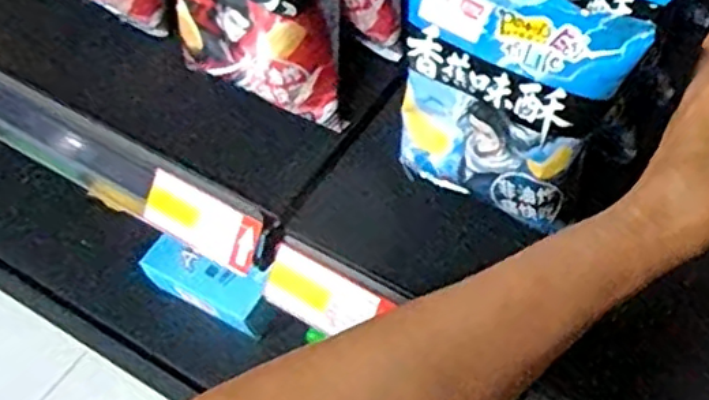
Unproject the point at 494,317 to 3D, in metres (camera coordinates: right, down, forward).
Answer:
(0.060, 0.050, 0.324)

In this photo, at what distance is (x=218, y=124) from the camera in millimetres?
1005

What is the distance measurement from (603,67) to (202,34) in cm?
28.2

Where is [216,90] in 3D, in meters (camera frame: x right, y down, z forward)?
(-0.162, -0.135, 0.967)

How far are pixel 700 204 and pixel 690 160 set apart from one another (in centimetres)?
2.5

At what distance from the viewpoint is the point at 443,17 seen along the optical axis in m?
0.40

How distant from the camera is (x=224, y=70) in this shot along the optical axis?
1.765 feet

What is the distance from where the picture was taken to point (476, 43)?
0.39 meters

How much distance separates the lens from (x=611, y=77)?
36.9 centimetres

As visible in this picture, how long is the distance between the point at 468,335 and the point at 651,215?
0.320 ft

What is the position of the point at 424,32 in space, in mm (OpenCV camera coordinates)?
(39, -91, 409)

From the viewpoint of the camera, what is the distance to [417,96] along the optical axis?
448mm

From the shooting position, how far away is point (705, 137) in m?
0.34

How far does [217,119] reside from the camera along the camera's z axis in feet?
3.27

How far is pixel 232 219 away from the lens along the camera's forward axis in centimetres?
53.5
